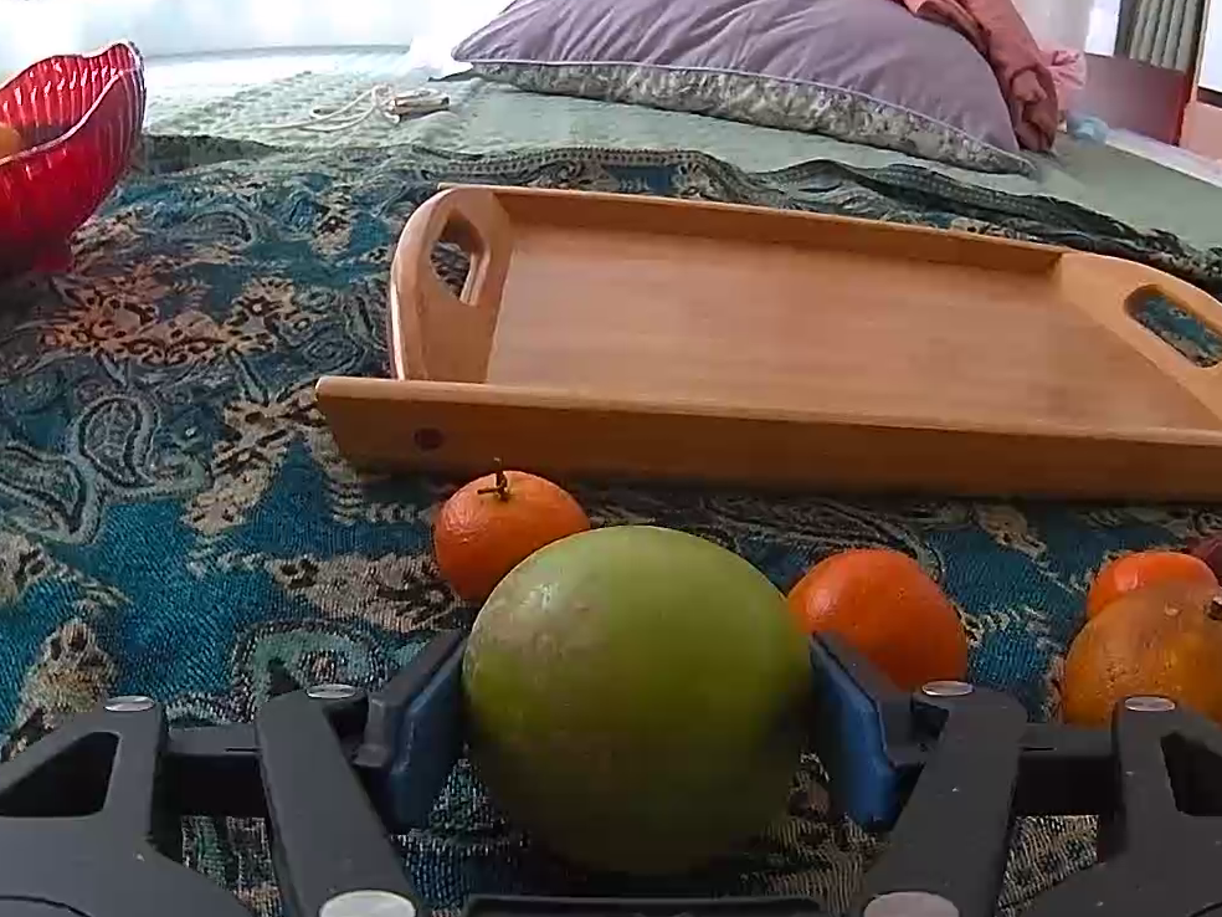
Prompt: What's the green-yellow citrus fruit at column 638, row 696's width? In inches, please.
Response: 2 in.

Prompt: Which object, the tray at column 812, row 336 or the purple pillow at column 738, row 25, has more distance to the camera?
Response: The purple pillow.

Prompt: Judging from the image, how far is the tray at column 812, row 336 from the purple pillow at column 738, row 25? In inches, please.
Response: 30 in.

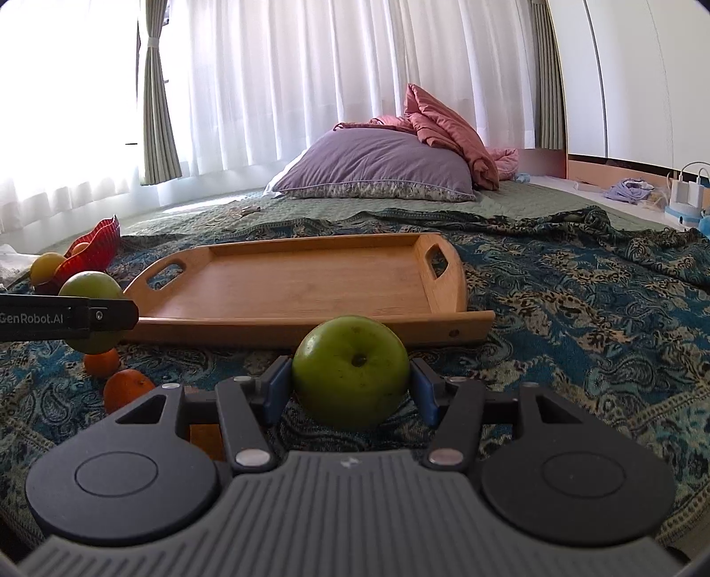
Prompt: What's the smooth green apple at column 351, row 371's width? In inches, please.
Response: 2 in.

